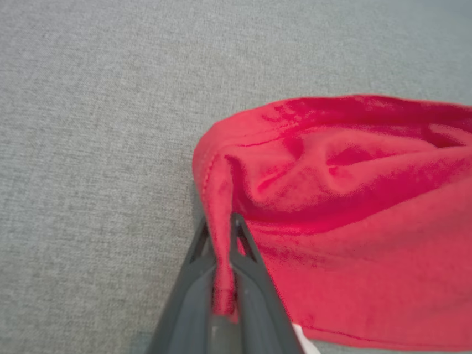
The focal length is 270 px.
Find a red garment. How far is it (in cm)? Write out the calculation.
Position in the image: (420, 240)
Endpoints: (388, 97), (388, 348)
Size in pixels = 348 − 97 = 251 px
Actual size ≈ 12.3 cm
Distance from the camera = focal length × actual size ÷ size in pixels = 270 × 12.3 ÷ 251 = 13.2 cm
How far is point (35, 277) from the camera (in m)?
0.098
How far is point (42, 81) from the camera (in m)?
0.132
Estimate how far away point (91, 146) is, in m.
0.122
